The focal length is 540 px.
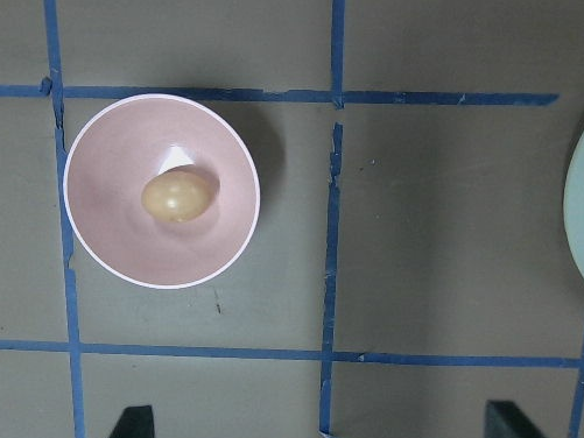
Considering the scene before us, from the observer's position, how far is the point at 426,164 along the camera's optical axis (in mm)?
466

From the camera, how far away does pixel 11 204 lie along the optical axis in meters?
0.475

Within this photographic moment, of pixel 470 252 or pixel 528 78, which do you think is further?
pixel 470 252

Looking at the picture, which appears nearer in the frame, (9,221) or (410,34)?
(410,34)

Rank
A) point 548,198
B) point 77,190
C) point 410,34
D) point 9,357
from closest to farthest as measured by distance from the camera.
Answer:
point 77,190 < point 410,34 < point 548,198 < point 9,357

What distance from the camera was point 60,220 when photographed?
47.9 cm

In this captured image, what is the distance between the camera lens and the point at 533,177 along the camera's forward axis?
0.468m

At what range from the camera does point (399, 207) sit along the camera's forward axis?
0.475m

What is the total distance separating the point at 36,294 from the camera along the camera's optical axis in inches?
19.45

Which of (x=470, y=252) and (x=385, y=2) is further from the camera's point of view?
(x=470, y=252)

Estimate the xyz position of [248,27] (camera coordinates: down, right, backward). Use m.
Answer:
(-0.157, -0.035, -0.441)

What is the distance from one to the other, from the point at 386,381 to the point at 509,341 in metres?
0.119

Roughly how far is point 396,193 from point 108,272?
269 mm

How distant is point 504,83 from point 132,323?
39.0 cm

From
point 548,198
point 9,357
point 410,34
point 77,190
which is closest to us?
point 77,190

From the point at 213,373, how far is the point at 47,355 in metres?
0.161

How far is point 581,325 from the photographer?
49.9 cm

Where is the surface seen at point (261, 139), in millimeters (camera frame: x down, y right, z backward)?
(-69, -26, -463)

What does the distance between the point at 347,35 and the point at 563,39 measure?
0.174 metres

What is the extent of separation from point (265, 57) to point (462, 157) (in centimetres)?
18.7

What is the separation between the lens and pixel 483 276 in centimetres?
48.9

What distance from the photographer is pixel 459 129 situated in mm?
460

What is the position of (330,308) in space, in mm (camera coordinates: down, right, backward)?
(82, 35, -496)
